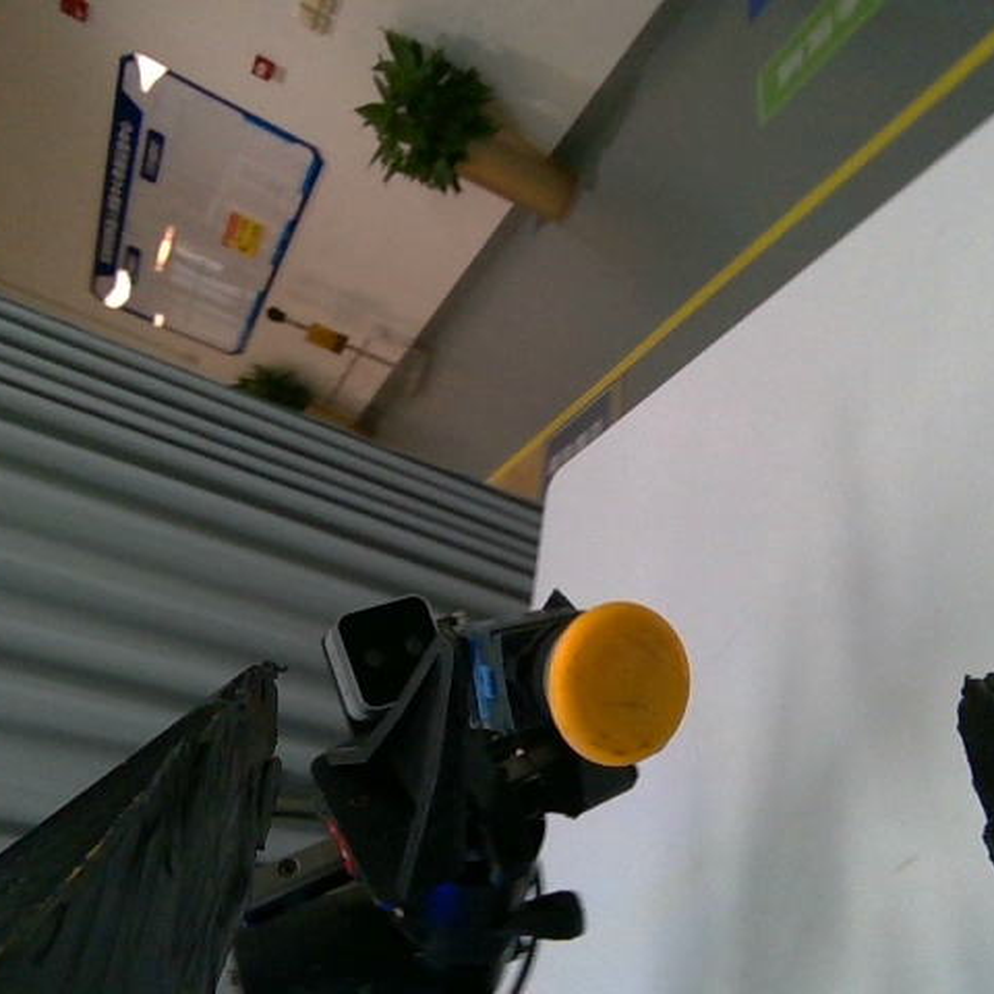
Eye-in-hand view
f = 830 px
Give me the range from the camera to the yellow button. Approximately 7 in.
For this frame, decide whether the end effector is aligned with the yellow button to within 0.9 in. No.
